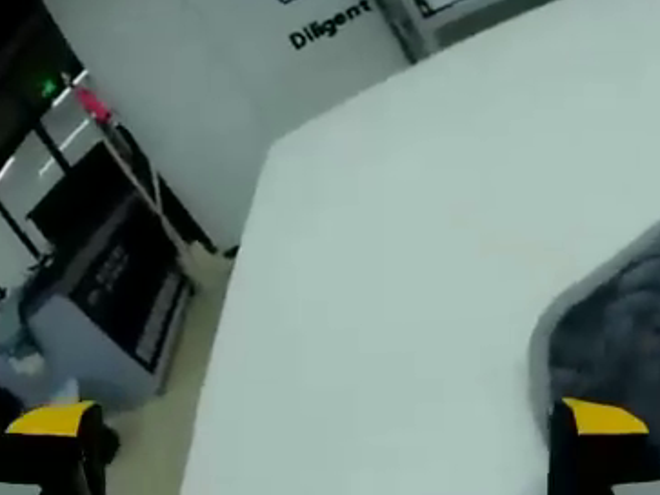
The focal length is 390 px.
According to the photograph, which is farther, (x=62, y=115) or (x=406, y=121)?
(x=62, y=115)

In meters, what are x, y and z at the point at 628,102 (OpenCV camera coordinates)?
(0.239, -0.112, 0.222)

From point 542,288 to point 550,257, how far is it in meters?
0.021

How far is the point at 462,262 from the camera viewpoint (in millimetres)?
208

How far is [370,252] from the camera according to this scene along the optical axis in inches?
10.54

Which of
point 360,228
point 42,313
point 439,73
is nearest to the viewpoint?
point 360,228

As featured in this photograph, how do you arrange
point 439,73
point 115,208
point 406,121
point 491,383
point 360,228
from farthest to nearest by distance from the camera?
point 115,208, point 439,73, point 406,121, point 360,228, point 491,383

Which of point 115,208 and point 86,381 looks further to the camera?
point 115,208

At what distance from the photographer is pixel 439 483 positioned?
0.397 feet

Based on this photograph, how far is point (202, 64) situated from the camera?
78.62 inches

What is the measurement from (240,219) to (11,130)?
251.9cm

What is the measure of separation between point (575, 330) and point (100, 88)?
8.394 feet

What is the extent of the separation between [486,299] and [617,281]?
6.7cm

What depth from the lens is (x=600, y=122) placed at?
0.227m

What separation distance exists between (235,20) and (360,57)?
0.797 m

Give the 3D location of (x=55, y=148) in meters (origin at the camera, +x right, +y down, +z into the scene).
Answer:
(-2.412, -0.856, 2.674)

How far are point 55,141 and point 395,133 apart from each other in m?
3.416

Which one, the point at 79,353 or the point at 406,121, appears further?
the point at 79,353

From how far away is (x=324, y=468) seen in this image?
15.2 centimetres

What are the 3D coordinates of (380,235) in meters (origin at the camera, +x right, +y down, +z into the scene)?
(0.037, -0.008, 0.276)

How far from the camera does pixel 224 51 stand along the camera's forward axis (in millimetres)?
1990

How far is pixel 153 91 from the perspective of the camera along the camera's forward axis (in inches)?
78.84

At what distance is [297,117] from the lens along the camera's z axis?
7.416 feet
